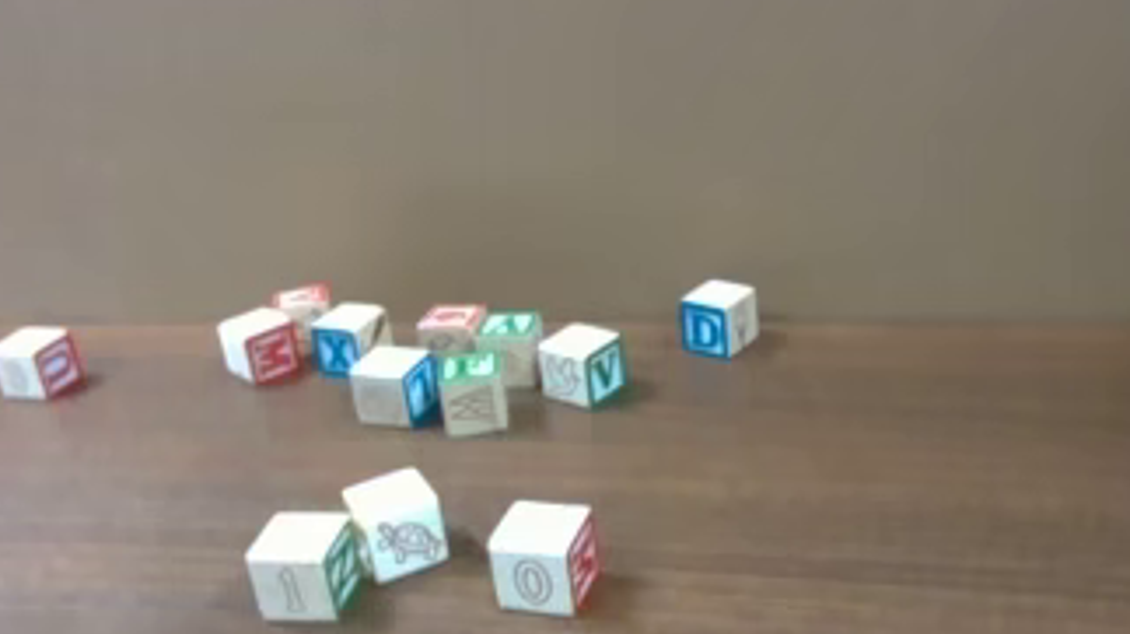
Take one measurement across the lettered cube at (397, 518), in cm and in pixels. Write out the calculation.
Physical size ≈ 3.8 cm
Endpoints: (384, 478), (415, 572)
Size in the image = √((415 - 384)² + (572 - 478)²) = 99 px
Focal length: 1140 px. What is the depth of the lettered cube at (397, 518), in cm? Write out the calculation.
Distance = focal length · physical size / size in the image = 1140 · 3.8 / 99 = 43.8 cm
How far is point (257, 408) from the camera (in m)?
0.588
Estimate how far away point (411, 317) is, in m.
0.680
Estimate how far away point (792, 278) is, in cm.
62.9
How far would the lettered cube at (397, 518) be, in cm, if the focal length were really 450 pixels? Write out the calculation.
Distance = focal length · physical size / size in the image = 450 · 3.8 / 99 = 17.3 cm
